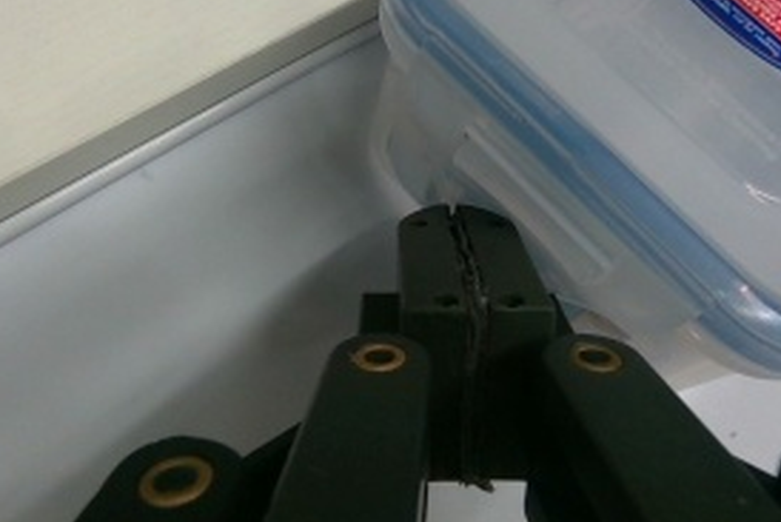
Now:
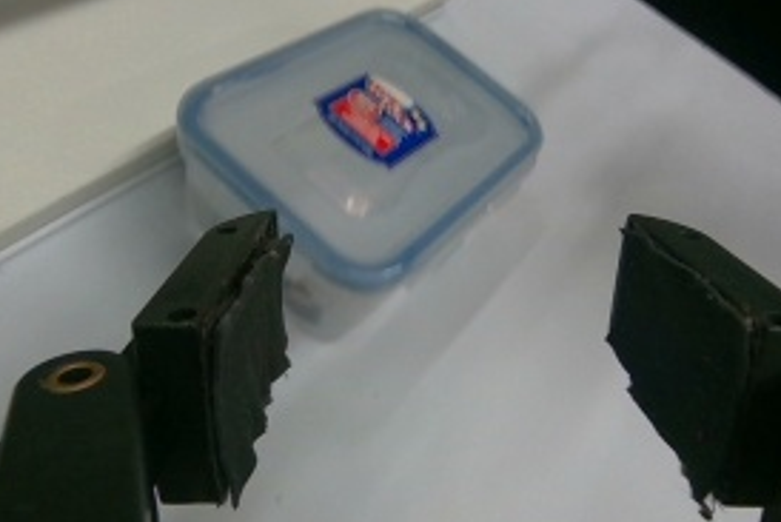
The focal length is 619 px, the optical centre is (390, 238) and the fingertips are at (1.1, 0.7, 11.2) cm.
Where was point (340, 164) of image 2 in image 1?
[723, 71]
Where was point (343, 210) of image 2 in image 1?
[740, 179]
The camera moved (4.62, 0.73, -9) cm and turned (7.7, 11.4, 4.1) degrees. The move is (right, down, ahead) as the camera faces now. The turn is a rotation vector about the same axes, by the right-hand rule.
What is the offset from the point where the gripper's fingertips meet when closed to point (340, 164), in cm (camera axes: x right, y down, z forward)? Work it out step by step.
Same point in image 1: (723, 71)
Lens distortion: small
Without the rotation = (723, 71) rotated by (-7.7, -11.4, -4.1) degrees = (563, 150)
Parallax in x = 563 − 340 = 223 px
Pixels from centre = 563 − 390 = 173 px
Depth = (focal length × move right − pixels from centre × move ahead) / parallax = (619 × 4.62 − 173 × (-9)) / 223 = (2859.78 − (-1557)) / 223 = 4416.78 / 223 = 19.8 cm
Right of the camera = (x − centre x) × depth / focal length = (340 − 390) × 19.8 / 619 = -1.6 cm
Down from the camera = (y − centre y) × depth / focal length = (164 − 238) × 19.8 / 619 = -2.4 cm
Offset = (right, down, depth) − fingertips = (-1.6, -2.4, 19.8) − (1.1, 0.7, 11.2) = (-2.7, -3.1, 8.6) cm
Between the fingers? no
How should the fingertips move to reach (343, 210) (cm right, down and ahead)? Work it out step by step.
Same point in image 1: (740, 179)
Lens distortion: small
Without the rotation = (740, 179) rotated by (-7.7, -11.4, -4.1) degrees = (589, 246)
Parallax in x = 589 − 343 = 246 px
Pixels from centre = 589 − 390 = 199 px
Depth = (focal length × move right − pixels from centre × move ahead) / parallax = (619 × 4.62 − 199 × (-9)) / 246 = (2859.78 − (-1791)) / 246 = 4650.78 / 246 = 18.9 cm
Right of the camera = (x − centre x) × depth / focal length = (343 − 390) × 18.9 / 619 = -1.4 cm
Down from the camera = (y − centre y) × depth / focal length = (210 − 238) × 18.9 / 619 = -0.9 cm
Offset = (right, down, depth) − fingertips = (-1.4, -0.9, 18.9) − (1.1, 0.7, 11.2) = (-2.5, -1.6, 7.7) cm
Between the fingers? no
